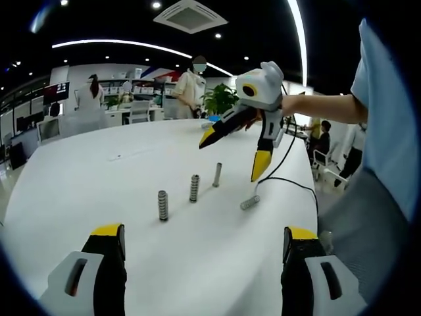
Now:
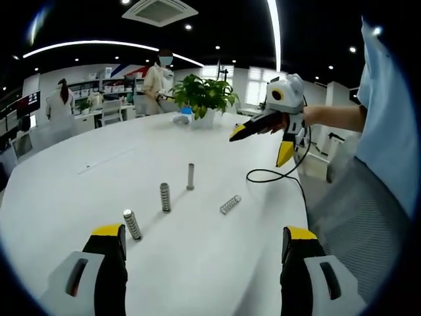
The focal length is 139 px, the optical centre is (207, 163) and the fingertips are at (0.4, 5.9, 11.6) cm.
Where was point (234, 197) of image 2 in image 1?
[254, 197]
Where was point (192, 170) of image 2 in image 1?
[219, 169]
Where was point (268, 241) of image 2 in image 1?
[274, 242]
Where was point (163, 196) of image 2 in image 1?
[193, 186]
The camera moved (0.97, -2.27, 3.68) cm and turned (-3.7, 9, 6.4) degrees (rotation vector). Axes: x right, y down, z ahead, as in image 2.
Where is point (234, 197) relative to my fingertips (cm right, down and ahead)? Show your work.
Same point in image 1: (254, 197)
Lens distortion: small
With the camera's turn undone = (254, 197) rotated by (3.7, -9, -6.4) degrees = (233, 182)
Shift in y = 182 - 197 = -15 px
Pixels from centre = 182 - 163 = 19 px
Depth = (focal length * move down - pixels from centre * move ahead) / shift = (139 * (-2.27) - 19 * 3.68) / (-15) = (-315.53 - 69.92) / (-15) = -385.45 / (-15) = 25.7 cm
Right of the camera: about 5.3 cm
Down from the camera: about 6.4 cm
Offset = (right, down, depth) - fingertips = (5.3, 6.4, 25.7) - (0.4, 5.9, 11.6) = (4.9, 0.5, 14.1) cm
Would the fingertips close on that exact spot? no
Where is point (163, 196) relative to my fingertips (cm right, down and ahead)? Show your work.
Same point in image 1: (193, 186)
Lens distortion: too large to triangulate
Depth by eye: about 20.9 cm
Right of the camera: about -6.9 cm
Down from the camera: about 5.2 cm
Offset = (right, down, depth) - fingertips = (-6.9, 5.2, 20.9) - (0.4, 5.9, 11.6) = (-7.3, -0.7, 9.3) cm
Would the fingertips close on that exact spot? no
